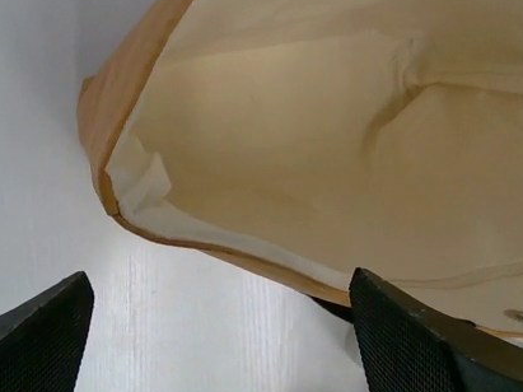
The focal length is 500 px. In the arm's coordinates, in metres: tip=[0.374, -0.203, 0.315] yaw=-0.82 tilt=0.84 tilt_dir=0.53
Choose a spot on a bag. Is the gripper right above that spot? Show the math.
Bag: at (349, 151)
Going straight down, the gripper lands at: (145, 217)
Offset right in the image ~ 0.192 m
Offset up in the image ~ 0.059 m
Image right, in the arm's axes = (cos(yaw), sin(yaw)) = (cos(-0.82), sin(-0.82)) = (0.682, -0.731)
Image up, in the arm's axes = (-sin(yaw), cos(yaw)) = (0.731, 0.682)
Move = offset right * image right + offset up * image up = 0.192 * (0.682, -0.731) + 0.059 * (0.731, 0.682) = (0.174, -0.100) m
New position = tip + move = (0.374, -0.203) + (0.174, -0.100) = (0.548, -0.303) m
Length of the move = sqrt(0.174**2 + (-0.100)**2) = 0.201 m
Lined up (within 0.02 m)? 0.201 >= 0.02, so no
